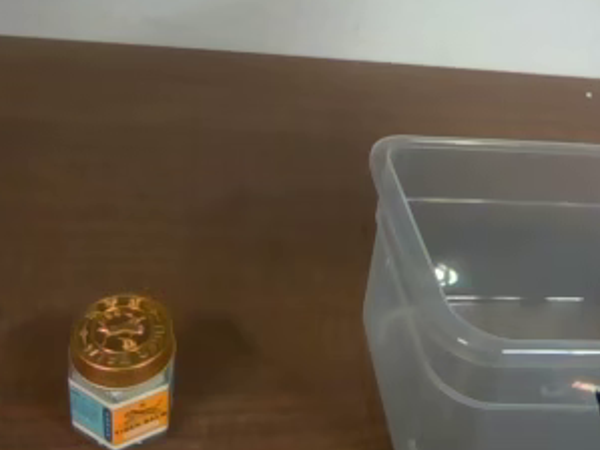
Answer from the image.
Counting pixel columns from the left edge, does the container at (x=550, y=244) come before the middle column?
no
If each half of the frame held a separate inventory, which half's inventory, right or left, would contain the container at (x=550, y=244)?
right
